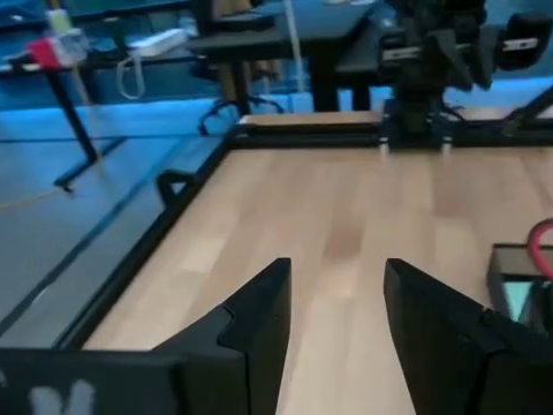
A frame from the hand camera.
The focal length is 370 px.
[INFO] camera-nearest of point 463,151 and point 17,371: point 17,371
[INFO] lens-to-point 392,112 distance (mm): 725
[INFO] lens-to-point 483,138 distance (mm): 626
